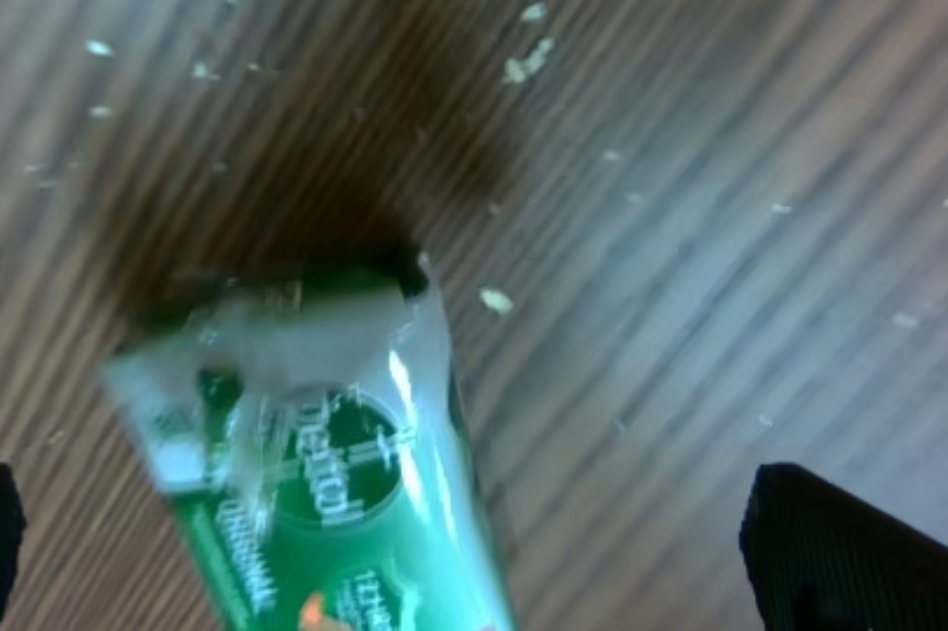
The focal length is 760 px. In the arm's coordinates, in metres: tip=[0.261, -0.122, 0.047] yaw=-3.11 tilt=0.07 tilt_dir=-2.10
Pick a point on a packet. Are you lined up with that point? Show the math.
Packet: at (280, 385)
Going straight down, the gripper lands at: (364, 386)
Error right in the picture ≈ -0.013 m
Error up in the picture ≈ -0.001 m
Picture right, in the arm's axes = (cos(yaw), sin(yaw)) = (cos(-3.11), sin(-3.11)) = (-1.000, -0.032)
Picture up, in the arm's axes = (-sin(yaw), cos(yaw)) = (0.032, -1.000)
Move = error right · picture right + error up · picture up = -0.013 · (-1.000, -0.032) + (-0.001) · (0.032, -1.000) = (0.013, 0.001) m
Goal = tip + move = (0.261, -0.122) + (0.013, 0.001) = (0.274, -0.121) m
Length of the move = √(0.013² + 0.001²) = 0.013 m
Lined up (within 0.02 m)? 0.013 < 0.02, so yes
